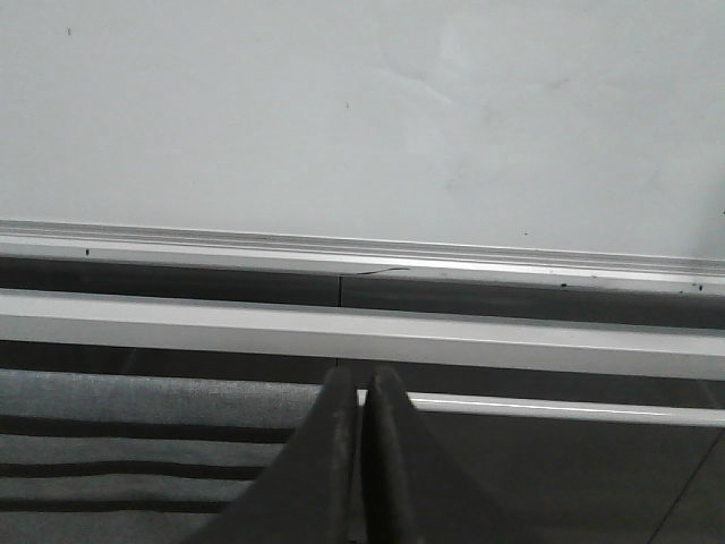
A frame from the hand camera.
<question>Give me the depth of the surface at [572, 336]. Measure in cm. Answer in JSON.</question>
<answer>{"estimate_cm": 28.9}</answer>
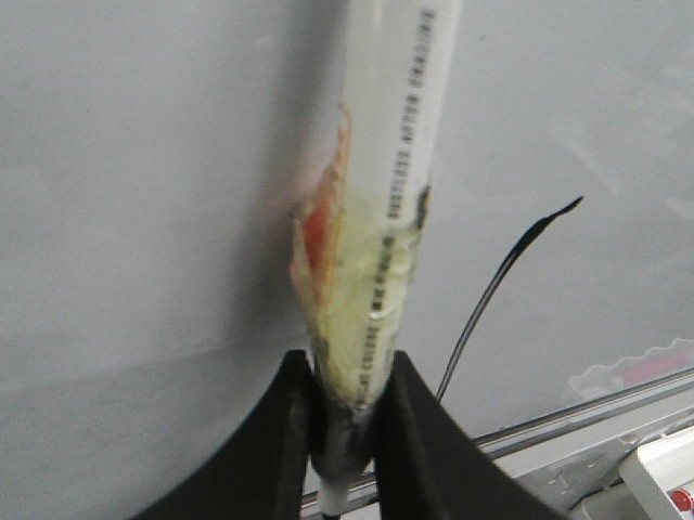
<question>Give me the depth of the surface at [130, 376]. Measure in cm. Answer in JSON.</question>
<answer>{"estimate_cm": 12.3}</answer>
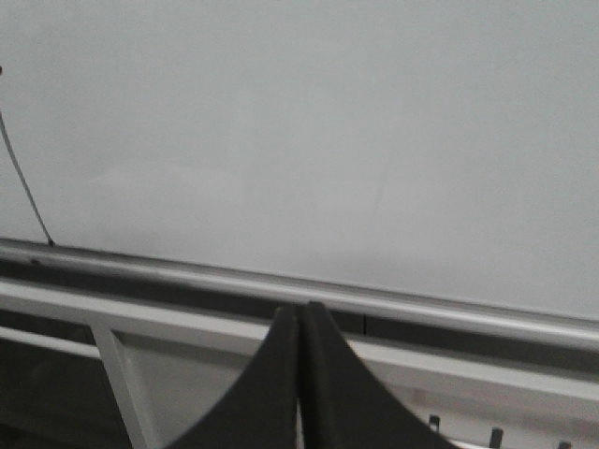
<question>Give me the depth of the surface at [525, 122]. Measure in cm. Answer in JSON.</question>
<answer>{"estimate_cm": 20.5}</answer>
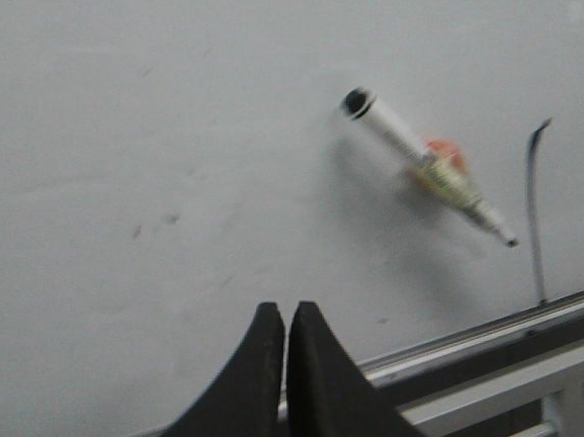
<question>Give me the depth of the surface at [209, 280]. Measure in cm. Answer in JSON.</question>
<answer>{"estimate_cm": 25.7}</answer>
